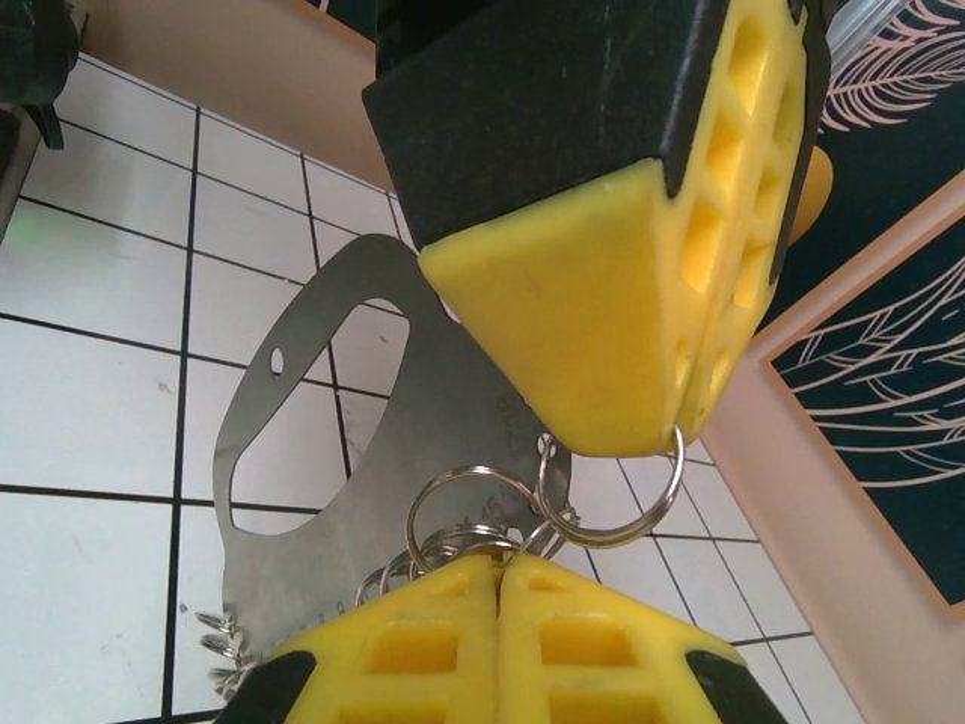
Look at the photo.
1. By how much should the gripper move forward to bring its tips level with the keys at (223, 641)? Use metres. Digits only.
0.116
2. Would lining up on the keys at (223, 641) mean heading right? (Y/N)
N.
